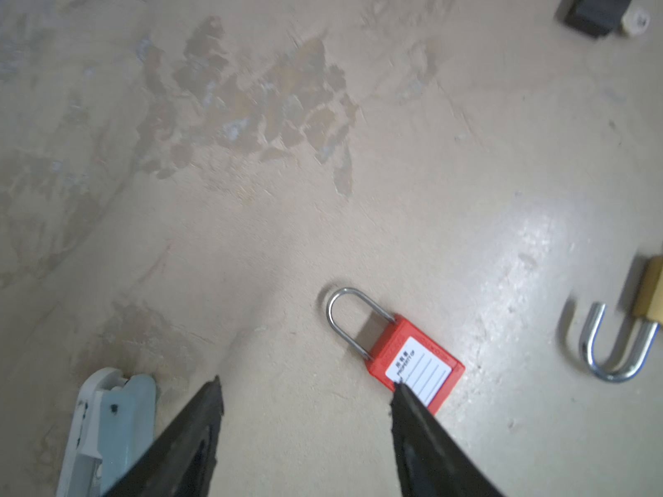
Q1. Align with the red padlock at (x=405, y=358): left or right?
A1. right

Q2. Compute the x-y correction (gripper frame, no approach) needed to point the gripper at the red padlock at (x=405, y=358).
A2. right 6.2 centimeters and down 4.7 centimeters

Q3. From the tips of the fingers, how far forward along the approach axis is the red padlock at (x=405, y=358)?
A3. 5.8 centimeters

